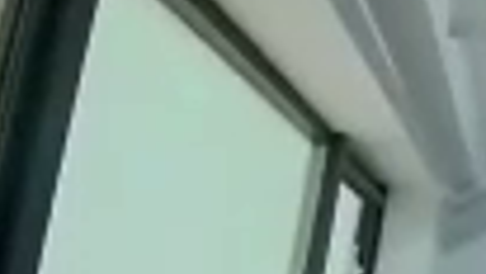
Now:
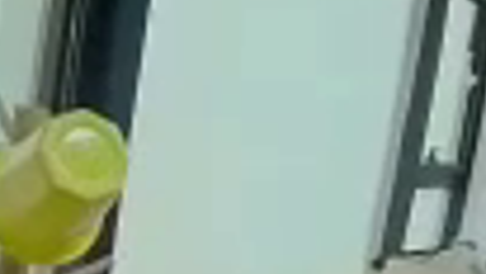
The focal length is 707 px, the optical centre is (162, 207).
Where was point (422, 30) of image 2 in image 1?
[311, 227]
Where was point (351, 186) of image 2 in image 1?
out of view
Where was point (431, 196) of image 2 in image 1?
out of view
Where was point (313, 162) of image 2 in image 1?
out of view
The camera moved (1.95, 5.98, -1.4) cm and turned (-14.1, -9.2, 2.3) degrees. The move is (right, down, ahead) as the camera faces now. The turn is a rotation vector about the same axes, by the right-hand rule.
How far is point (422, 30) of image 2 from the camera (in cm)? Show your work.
Match in image 1: (311, 227)
Lens distortion: too large to triangulate
Depth ≈ 249.6 cm
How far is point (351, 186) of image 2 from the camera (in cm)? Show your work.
Match in image 1: out of view, so can't triangulate
Depth ≈ 232.5 cm
